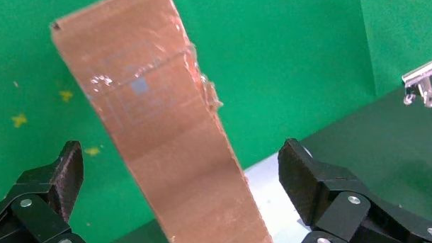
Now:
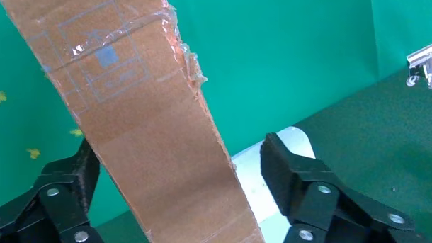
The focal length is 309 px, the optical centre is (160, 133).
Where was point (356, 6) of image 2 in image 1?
[350, 31]
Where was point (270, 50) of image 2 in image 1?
[271, 73]
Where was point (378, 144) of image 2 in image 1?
[381, 160]
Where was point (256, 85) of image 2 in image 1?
[260, 105]
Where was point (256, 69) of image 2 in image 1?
[258, 90]
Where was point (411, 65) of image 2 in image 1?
[406, 84]
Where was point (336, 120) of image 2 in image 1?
[337, 137]
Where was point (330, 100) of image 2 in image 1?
[331, 119]
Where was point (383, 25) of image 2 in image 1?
[377, 47]
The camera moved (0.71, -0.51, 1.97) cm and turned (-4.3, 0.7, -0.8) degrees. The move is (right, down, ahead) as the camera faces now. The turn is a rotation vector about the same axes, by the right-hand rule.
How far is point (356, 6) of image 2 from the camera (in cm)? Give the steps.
Same point in image 1: (350, 31)
Lens distortion: small
With the camera's turn undone = (350, 31) rotated by (4.3, -0.7, 0.8) degrees = (352, 8)
Parallax in x = 352 - 356 = -4 px, too small to triangulate
Depth by eye ~ 39.1 cm
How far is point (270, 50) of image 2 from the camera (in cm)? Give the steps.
Same point in image 1: (271, 73)
Lens distortion: small
With the camera's turn undone = (271, 73) rotated by (4.3, -0.7, 0.8) degrees = (270, 50)
Parallax in x = 270 - 270 = 0 px, too small to triangulate
Depth by eye ~ 37.8 cm
